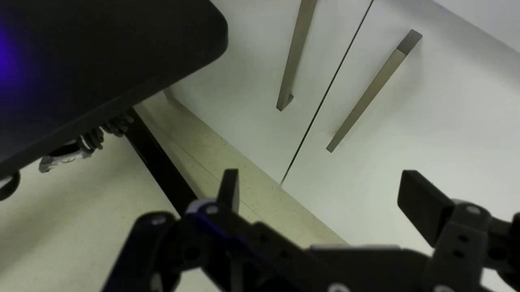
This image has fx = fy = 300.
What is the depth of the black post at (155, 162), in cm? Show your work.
Actual size ≈ 8.1 cm
Edges: (147, 168), (167, 155)
Size in pixels = √((167 - 147)² + (168 - 155)²) = 24 px
Distance = focal length · actual size / size in pixels = 300 · 8.1 / 24 = 101.2 cm
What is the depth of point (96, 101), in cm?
19.5
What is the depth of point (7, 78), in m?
0.20
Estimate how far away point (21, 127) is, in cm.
18.2
